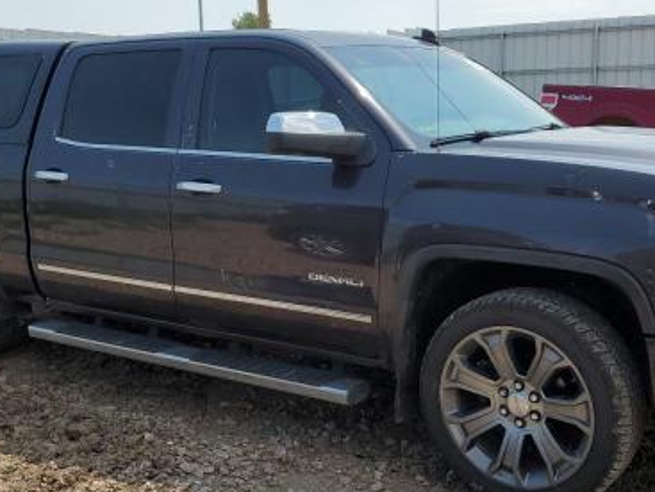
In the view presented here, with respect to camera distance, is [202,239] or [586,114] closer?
[202,239]

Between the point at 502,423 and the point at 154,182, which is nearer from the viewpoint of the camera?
the point at 502,423

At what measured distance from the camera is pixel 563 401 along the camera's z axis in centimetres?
346

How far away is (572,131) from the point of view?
4421 millimetres

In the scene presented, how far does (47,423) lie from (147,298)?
806 millimetres

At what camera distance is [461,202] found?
143 inches

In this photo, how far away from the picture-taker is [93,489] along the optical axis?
13.1 feet

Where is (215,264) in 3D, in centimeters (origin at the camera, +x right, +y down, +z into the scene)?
(-52, 9, 441)

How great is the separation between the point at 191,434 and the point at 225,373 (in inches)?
16.9

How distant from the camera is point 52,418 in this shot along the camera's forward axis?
4.87 metres

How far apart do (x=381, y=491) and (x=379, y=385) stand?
1123 millimetres

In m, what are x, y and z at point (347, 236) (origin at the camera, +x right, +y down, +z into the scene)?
(0.08, -0.04, 3.93)

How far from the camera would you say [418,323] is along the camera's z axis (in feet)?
12.7

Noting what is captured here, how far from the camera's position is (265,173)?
420 cm

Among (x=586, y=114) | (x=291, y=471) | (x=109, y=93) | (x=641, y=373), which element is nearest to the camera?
(x=641, y=373)

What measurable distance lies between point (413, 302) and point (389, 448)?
0.88 m

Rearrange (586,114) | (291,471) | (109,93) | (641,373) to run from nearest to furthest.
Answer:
(641,373), (291,471), (109,93), (586,114)

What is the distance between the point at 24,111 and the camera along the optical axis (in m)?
5.33

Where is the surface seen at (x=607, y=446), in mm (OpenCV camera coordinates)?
(1008, 723, 3337)

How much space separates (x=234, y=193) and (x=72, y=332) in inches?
57.9

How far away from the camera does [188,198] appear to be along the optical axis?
4443 mm

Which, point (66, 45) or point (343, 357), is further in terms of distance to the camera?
point (66, 45)

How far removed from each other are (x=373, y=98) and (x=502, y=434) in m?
1.51
